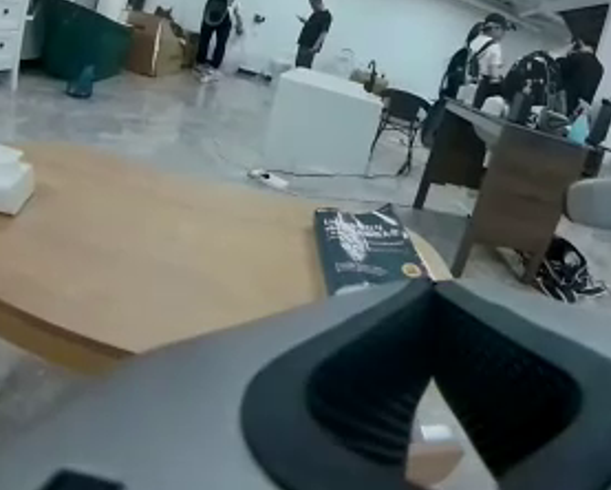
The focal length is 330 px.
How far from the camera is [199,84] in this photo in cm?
392.6

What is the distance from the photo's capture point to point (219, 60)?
4767 mm

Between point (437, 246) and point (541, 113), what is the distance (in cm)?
87.4

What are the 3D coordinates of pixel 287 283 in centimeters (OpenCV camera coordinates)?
(-2.8, 6.1, 57.1)

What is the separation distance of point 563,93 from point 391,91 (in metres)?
1.641

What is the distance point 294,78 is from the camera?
83.97 inches

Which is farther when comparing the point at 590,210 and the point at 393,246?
the point at 393,246

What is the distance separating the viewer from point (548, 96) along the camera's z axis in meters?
1.126

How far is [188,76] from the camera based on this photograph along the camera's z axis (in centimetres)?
424.4

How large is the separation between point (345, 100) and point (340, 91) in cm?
9.8

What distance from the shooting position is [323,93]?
2.097 m

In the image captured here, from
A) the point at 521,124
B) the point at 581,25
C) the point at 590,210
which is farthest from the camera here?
the point at 581,25

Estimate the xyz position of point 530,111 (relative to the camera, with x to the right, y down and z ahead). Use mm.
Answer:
(895, -500, 1056)

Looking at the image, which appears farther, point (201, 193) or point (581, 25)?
point (581, 25)

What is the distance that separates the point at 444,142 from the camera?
176.7 cm

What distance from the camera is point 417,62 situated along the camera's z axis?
4233 millimetres

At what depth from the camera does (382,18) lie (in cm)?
404.8

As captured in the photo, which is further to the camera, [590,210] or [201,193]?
[201,193]

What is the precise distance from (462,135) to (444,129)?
118 millimetres

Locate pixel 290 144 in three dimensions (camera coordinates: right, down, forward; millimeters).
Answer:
(-127, -673, 2298)

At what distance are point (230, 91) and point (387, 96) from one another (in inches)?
89.26

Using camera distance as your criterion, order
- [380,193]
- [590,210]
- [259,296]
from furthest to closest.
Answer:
[380,193], [259,296], [590,210]

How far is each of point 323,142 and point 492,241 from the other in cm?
138.1
